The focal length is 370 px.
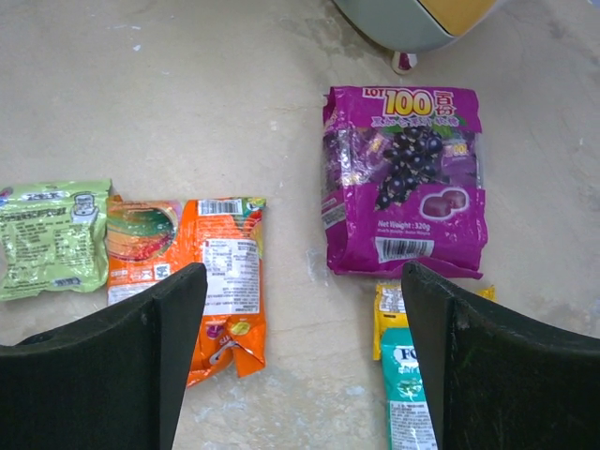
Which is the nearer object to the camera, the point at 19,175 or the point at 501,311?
the point at 501,311

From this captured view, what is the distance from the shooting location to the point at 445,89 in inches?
12.67

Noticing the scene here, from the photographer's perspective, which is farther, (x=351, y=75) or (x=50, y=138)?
(x=351, y=75)

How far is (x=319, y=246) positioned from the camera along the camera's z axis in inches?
13.25

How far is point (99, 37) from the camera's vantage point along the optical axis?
0.348m

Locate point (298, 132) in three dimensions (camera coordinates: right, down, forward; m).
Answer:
(-0.007, -0.094, 0.355)

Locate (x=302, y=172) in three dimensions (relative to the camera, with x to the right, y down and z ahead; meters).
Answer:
(-0.004, -0.054, 0.348)

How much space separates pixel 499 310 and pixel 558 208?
0.354 metres

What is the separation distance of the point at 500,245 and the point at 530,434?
0.327 meters

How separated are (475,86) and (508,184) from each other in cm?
11.1

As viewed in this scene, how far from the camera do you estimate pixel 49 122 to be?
32.7 cm

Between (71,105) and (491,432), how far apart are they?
0.393 m

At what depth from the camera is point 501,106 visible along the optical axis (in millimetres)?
390

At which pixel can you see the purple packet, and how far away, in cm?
(403, 179), 29.6 cm

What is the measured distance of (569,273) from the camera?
14.27 inches

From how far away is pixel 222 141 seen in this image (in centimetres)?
34.4

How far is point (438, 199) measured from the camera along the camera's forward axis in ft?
0.978

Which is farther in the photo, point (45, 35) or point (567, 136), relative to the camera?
point (567, 136)
